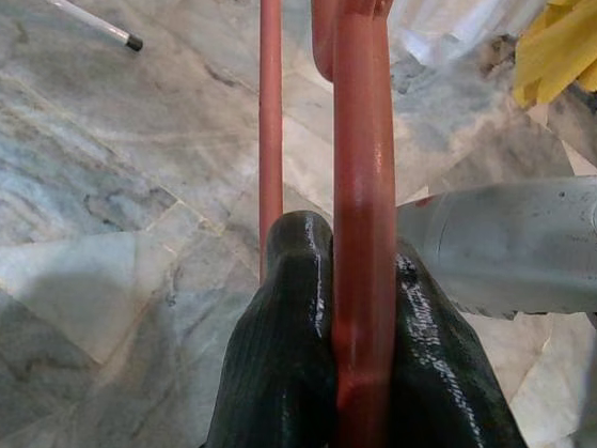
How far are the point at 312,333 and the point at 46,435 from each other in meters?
0.76

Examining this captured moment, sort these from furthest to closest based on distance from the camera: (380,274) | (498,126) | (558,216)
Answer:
1. (498,126)
2. (558,216)
3. (380,274)

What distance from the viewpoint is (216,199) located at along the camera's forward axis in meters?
0.85

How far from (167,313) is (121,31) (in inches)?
22.87

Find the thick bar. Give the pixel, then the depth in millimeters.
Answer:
(360, 175), 62 millimeters

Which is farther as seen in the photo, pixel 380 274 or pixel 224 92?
pixel 224 92

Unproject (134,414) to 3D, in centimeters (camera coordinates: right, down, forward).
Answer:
(-25.7, 29.8, 68.8)

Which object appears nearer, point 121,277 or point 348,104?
point 348,104

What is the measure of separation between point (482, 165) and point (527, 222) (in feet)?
2.78

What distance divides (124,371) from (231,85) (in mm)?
608

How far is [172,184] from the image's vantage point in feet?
2.77

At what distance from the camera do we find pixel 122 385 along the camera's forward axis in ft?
2.30

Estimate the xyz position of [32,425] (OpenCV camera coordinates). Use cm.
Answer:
(-39.2, 29.6, 65.4)

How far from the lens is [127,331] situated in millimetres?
732

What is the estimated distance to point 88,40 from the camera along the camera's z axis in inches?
35.92

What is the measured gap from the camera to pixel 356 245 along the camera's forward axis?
0.200 ft

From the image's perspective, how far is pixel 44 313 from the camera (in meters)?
0.71

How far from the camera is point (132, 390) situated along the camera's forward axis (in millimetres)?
701
